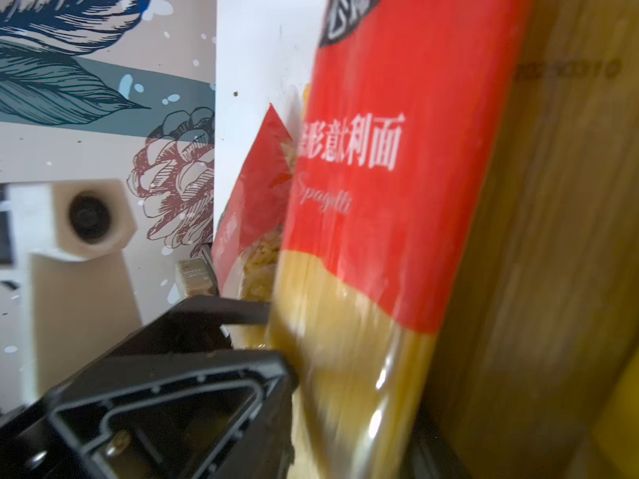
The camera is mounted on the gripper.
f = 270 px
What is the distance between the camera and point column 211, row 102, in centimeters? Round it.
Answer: It's about 45 cm away.
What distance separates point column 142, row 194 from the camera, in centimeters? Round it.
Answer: Maybe 46 cm.
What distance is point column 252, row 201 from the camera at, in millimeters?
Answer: 203 mm from the camera.
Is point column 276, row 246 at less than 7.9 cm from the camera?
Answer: no
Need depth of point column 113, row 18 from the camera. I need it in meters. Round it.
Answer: Estimated at 0.35 m.
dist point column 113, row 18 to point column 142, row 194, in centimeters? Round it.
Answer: Around 22 cm, point to point.
